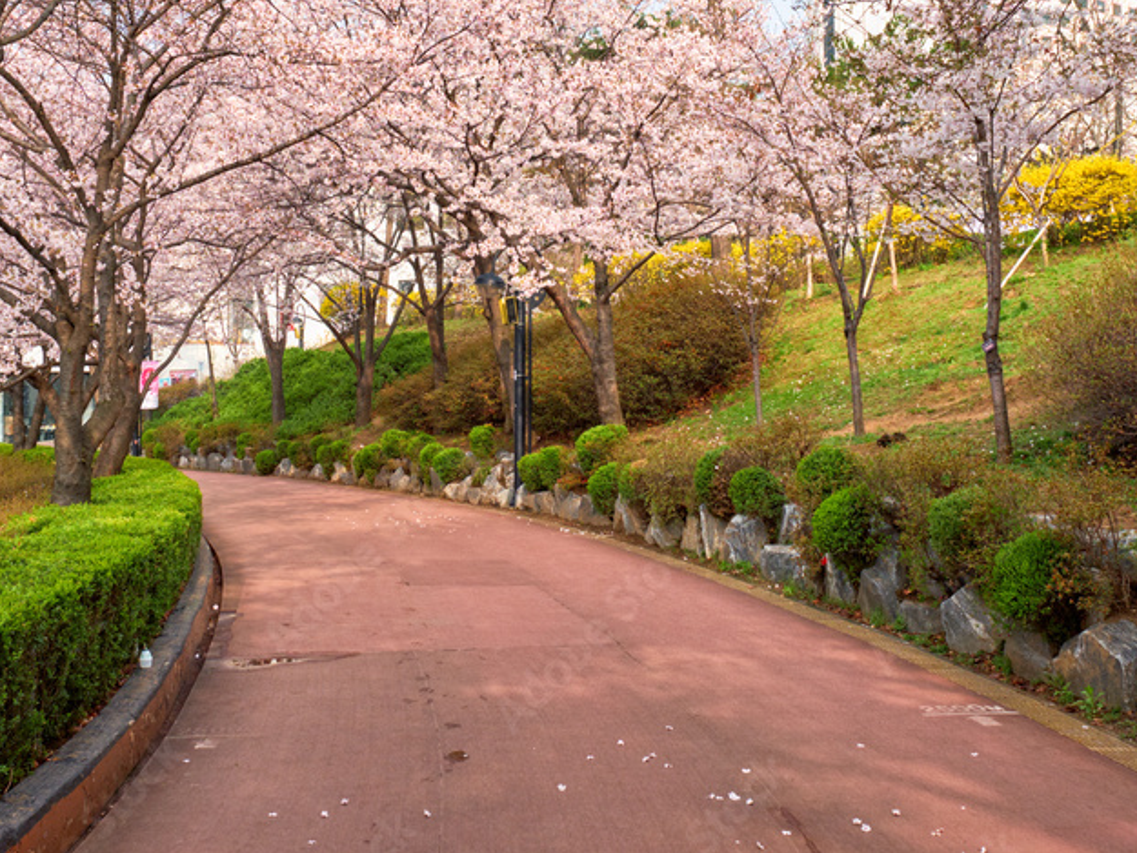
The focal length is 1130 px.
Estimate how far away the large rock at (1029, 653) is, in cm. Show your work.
Opposite edges: (1029, 630), (1029, 681)
True size ≈ 30.6 cm
Apparent size = 681 - 630 = 51 px
Depth = focal length * true size / apparent size = 1130 * 30.6 / 51 = 678.0 cm
